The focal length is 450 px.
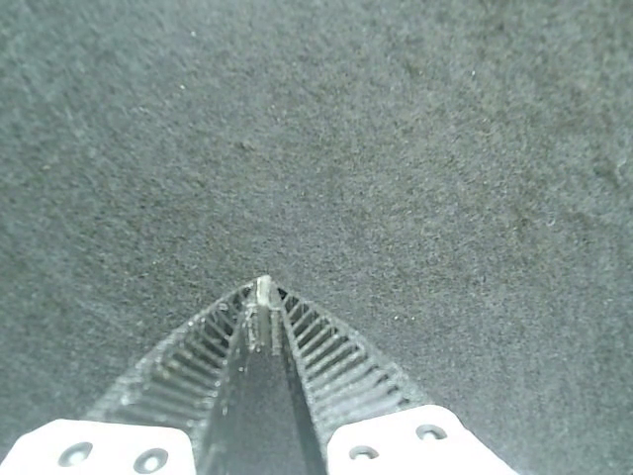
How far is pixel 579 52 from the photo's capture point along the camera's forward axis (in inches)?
6.20

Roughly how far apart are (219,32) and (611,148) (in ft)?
0.463

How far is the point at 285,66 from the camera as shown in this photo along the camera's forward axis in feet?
0.488

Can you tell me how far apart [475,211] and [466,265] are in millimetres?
19

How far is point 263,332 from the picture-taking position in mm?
124

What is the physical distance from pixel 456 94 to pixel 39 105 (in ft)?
0.445

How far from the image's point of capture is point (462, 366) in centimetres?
15.5

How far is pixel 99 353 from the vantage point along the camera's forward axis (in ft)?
0.475

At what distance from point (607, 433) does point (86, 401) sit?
18.0 cm

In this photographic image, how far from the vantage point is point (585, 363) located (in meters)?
0.159

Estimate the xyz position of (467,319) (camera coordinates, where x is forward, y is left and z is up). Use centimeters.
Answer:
(15.5, -5.4, -3.0)

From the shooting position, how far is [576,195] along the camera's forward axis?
0.158 m

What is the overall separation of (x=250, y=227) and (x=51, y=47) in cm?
8.4

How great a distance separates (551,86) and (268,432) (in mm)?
151

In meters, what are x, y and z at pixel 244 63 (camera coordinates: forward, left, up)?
(0.147, 0.021, 0.055)

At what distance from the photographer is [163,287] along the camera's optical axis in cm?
14.6

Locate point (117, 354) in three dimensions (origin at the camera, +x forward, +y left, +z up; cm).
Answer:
(14.5, 6.2, -3.9)

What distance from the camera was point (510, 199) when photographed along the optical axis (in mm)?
156
